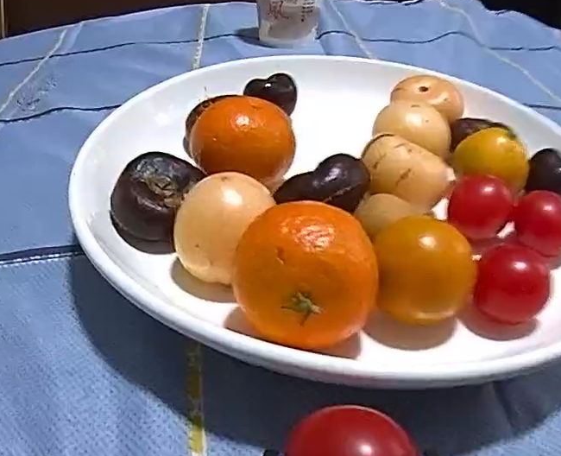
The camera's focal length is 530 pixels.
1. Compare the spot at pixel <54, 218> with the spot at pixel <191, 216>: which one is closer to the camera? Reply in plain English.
It looks like the spot at pixel <191, 216> is nearer.
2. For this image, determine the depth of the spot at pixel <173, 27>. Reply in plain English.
I'd estimate 20.9 in.
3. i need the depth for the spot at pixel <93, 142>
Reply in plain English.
Roughly 9.1 in from the viewpoint.
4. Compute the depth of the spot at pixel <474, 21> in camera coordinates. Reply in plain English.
Its depth is about 23.3 in.
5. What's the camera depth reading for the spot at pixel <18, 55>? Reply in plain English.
That's 19.7 in.
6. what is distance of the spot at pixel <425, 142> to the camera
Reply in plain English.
10.1 in, roughly.
